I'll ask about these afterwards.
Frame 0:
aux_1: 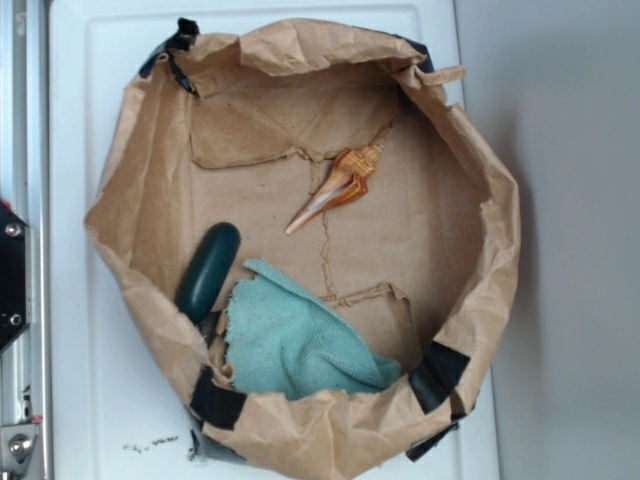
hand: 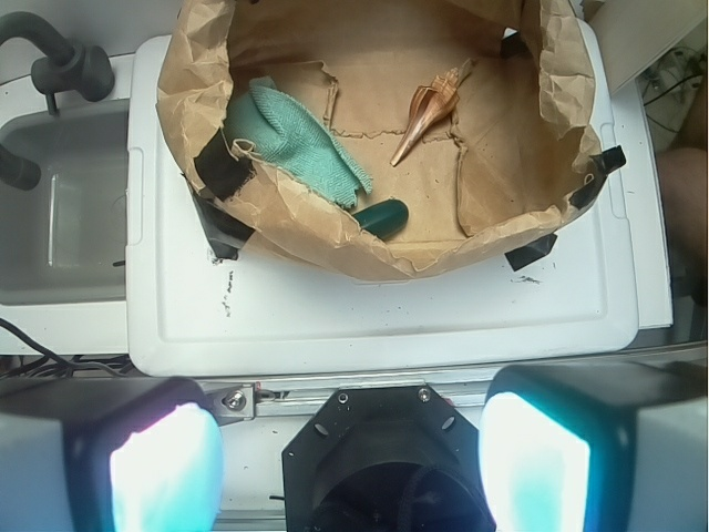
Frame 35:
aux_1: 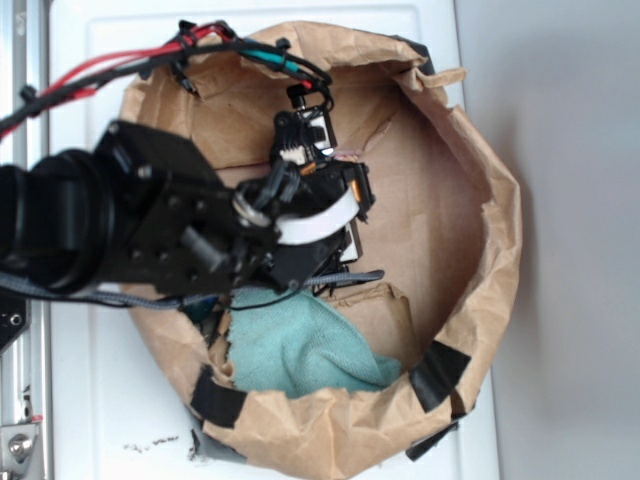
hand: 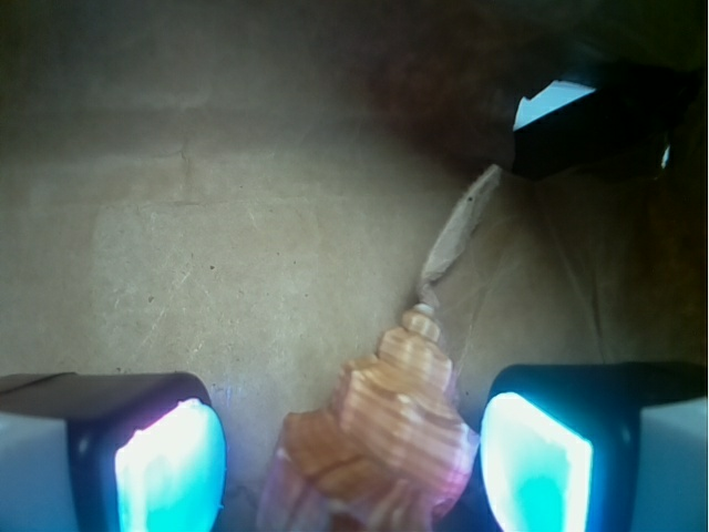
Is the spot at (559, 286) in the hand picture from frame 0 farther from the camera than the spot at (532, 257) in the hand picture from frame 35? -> Yes.
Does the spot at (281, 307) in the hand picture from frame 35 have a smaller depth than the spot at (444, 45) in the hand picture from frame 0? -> Yes.
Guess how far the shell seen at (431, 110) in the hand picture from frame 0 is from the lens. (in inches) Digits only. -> 11.0
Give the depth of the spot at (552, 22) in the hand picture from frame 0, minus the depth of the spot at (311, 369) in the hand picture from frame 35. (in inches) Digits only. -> 4.8
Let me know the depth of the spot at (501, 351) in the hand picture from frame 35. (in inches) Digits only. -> 3.3
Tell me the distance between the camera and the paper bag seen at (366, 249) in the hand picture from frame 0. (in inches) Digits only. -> 6.5
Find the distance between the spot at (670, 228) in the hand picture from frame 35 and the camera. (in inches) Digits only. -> 3.3
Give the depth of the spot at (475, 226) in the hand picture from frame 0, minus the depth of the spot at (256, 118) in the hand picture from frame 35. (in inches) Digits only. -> 7.9
